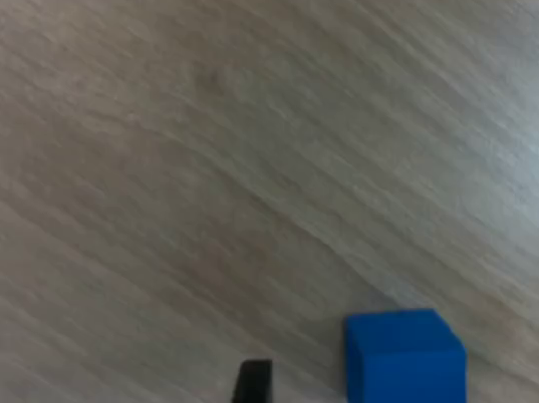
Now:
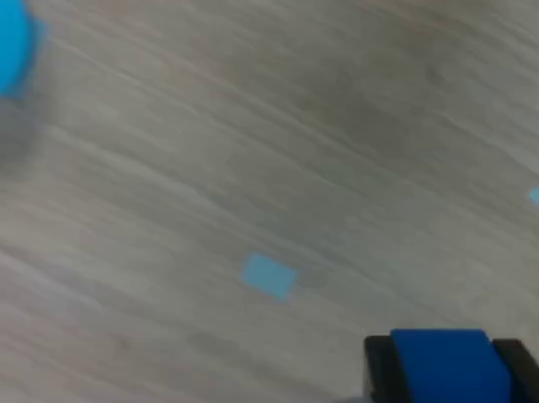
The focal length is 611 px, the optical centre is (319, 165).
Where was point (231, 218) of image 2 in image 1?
out of view
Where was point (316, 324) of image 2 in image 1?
out of view
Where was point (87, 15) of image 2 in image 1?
out of view
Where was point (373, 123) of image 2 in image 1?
[78, 167]
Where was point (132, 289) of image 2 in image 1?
out of view
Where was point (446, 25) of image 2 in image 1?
out of view
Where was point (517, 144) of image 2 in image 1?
[358, 239]
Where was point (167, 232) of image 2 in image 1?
out of view
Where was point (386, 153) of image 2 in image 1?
[101, 231]
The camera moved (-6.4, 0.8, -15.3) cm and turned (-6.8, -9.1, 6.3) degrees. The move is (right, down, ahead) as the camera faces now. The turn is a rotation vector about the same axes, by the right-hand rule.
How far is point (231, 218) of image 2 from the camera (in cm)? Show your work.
In image 1: out of view, so can't triangulate
Depth ≈ 33.0 cm
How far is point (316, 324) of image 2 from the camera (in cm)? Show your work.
In image 1: out of view, so can't triangulate
Depth ≈ 34.6 cm
